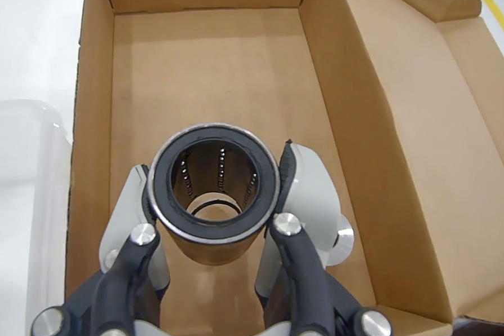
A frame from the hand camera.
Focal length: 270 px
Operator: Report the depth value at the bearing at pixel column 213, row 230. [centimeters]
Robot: 9.9
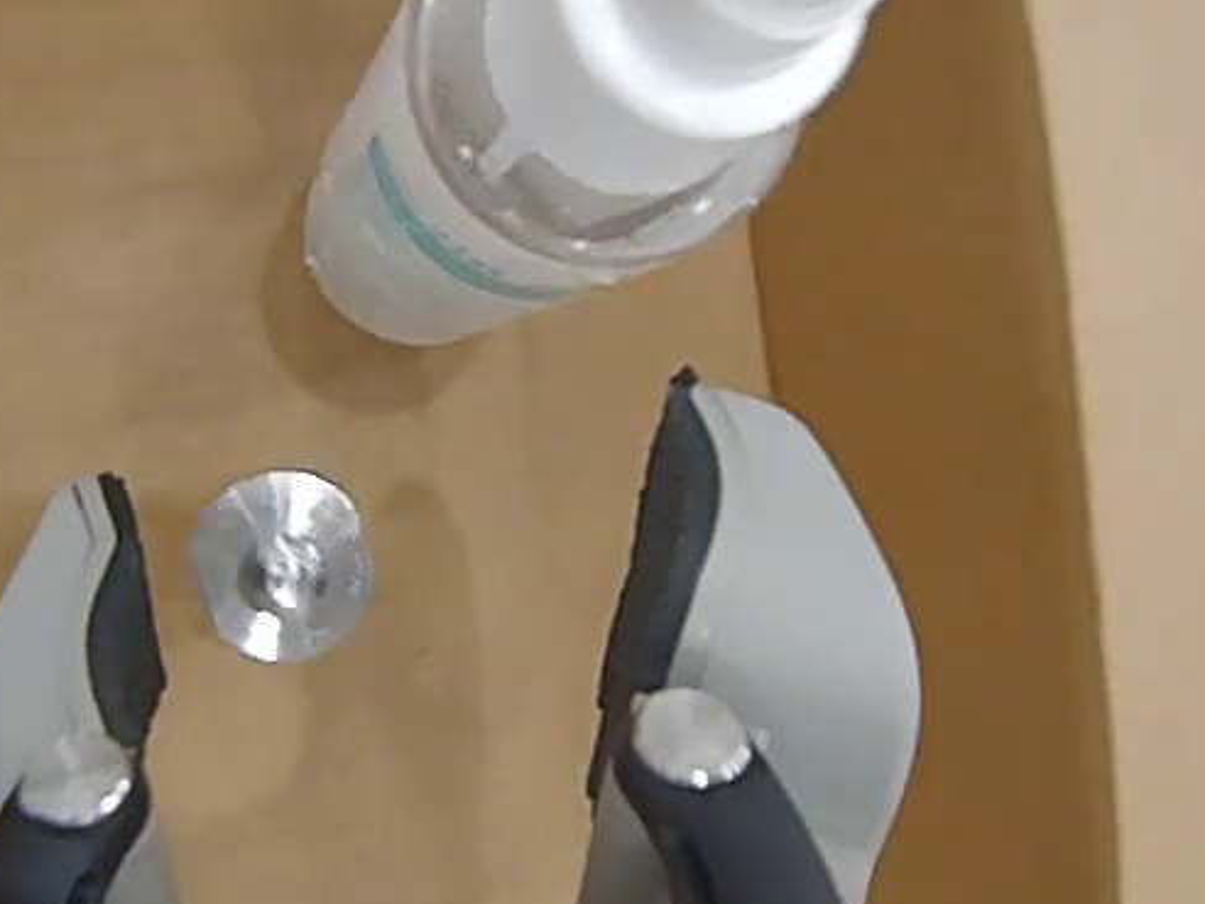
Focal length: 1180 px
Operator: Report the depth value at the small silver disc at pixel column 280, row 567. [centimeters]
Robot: 19.9
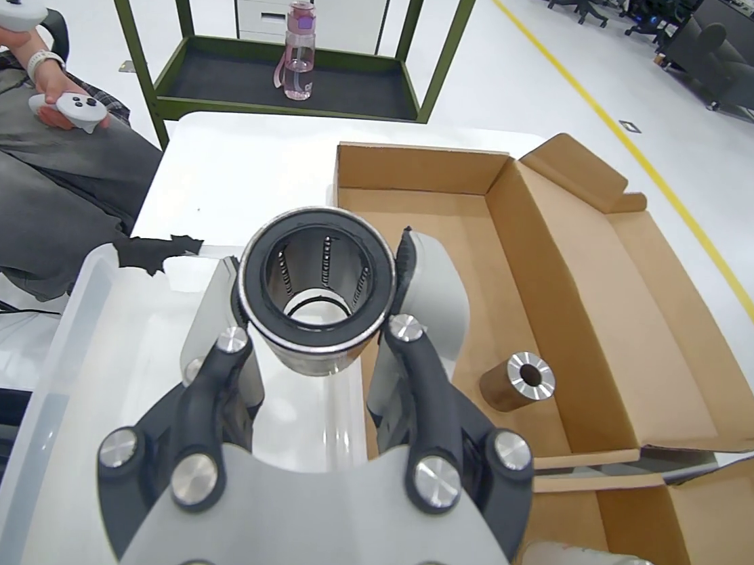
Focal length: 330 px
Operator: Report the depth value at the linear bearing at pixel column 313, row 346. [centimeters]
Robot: 9.9
